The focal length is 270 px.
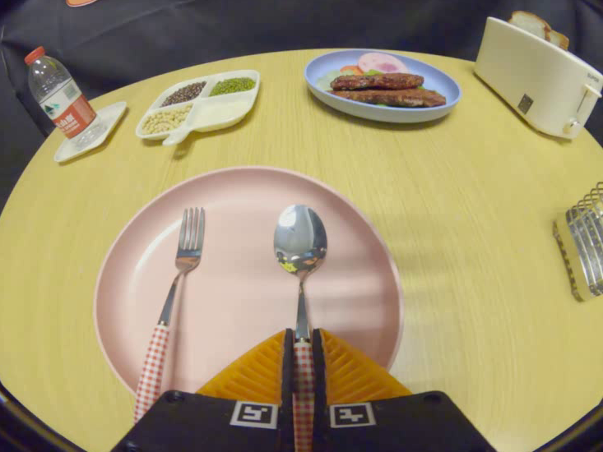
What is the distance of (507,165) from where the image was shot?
0.756 feet

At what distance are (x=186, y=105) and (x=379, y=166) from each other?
0.841 ft

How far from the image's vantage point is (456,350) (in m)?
0.139

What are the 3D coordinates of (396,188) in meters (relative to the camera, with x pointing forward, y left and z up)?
(0.220, -0.083, 0.037)

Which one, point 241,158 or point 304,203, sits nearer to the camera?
point 304,203

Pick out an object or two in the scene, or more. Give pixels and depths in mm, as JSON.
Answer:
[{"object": "table", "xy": [473, 189], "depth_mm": 215}, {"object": "plate", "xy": [160, 246], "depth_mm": 189}]

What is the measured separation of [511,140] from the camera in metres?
0.254

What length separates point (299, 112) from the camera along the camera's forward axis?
29.2cm

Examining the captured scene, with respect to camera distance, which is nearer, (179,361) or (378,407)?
(378,407)

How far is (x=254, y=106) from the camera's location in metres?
0.308

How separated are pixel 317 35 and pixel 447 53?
36.5cm

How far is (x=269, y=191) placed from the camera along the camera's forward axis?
0.203 metres

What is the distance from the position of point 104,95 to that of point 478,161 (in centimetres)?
76.4

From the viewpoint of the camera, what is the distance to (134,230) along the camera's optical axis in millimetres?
179

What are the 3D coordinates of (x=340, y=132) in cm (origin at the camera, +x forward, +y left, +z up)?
(26.6, -4.1, 11.5)

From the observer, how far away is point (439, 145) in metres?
0.251

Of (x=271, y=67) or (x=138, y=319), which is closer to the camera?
(x=138, y=319)

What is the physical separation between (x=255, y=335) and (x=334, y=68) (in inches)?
15.75
